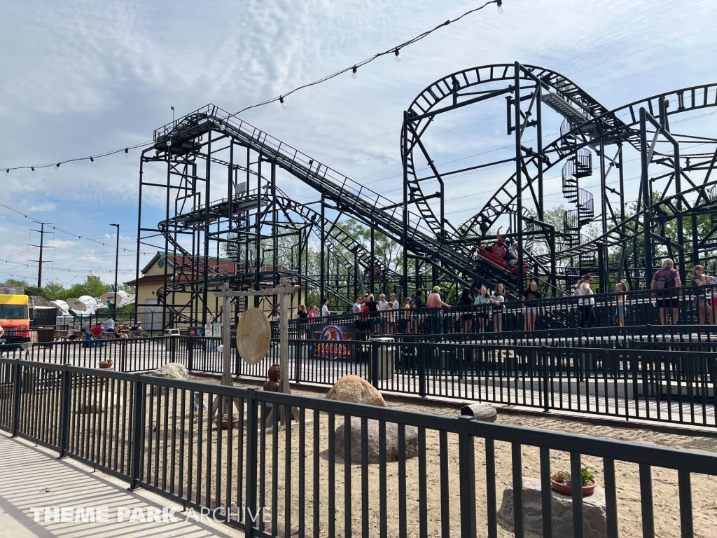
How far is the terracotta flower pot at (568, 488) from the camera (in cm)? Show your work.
Opposite edges: (551, 484), (597, 485)
Actual span: about 35.4 cm
Span in pixels = sqrt((597 - 551)^2 + (485 - 484)^2) = 46 px
Focal length: about 540 px
Depth = focal length * actual span / span in pixels = 540 * 35.4 / 46 = 415.6 cm
